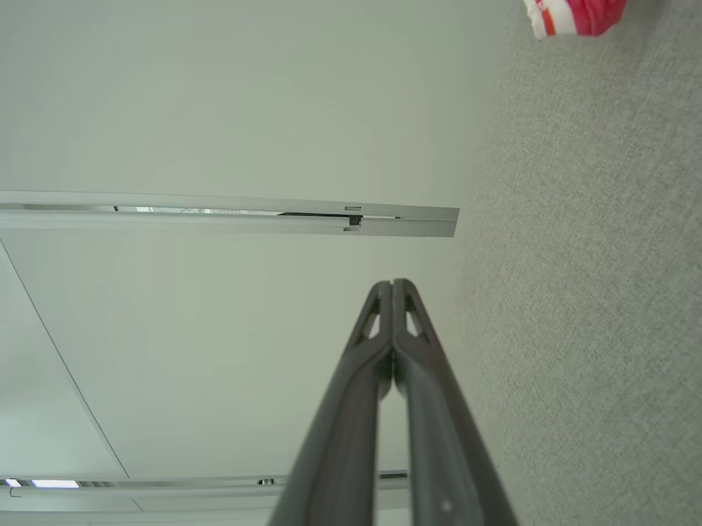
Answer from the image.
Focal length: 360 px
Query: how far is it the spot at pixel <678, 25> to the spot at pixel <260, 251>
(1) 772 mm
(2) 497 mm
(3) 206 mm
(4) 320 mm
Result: 1
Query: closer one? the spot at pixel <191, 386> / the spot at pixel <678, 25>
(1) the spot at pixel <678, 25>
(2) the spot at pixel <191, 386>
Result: 1
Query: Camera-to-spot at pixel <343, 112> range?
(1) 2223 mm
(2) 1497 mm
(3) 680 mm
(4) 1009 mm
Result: 3
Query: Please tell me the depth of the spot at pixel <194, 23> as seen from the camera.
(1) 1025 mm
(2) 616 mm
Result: 2
